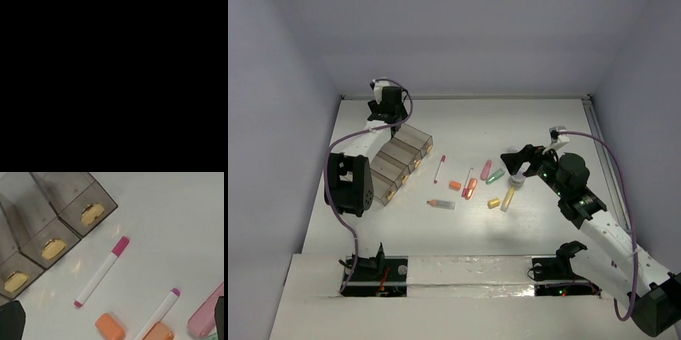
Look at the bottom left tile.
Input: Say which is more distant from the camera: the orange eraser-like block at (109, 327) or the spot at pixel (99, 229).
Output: spot at pixel (99, 229)
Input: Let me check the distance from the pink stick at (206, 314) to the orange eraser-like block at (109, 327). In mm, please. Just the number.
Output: 123
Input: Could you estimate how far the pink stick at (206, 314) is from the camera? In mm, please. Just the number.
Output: 365
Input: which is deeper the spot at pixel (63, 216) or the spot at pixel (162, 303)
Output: spot at pixel (63, 216)
